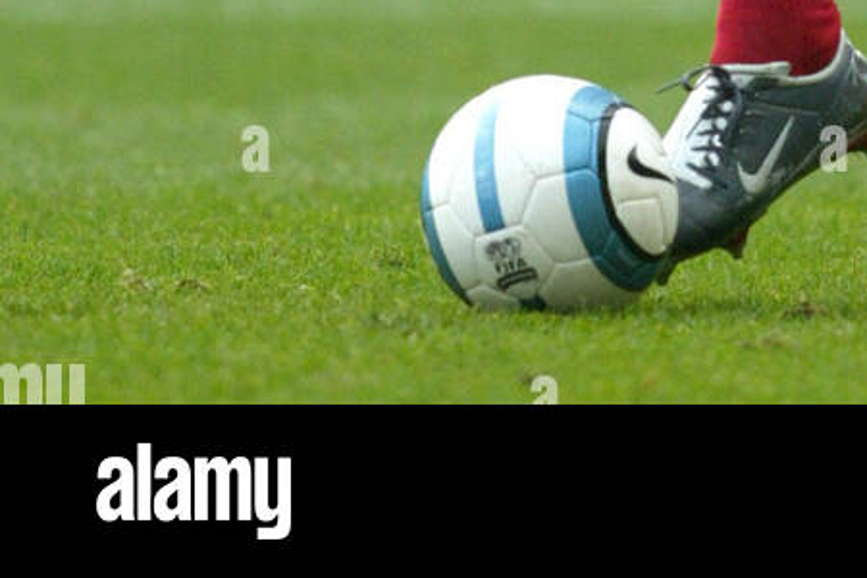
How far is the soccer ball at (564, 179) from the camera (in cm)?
736.7
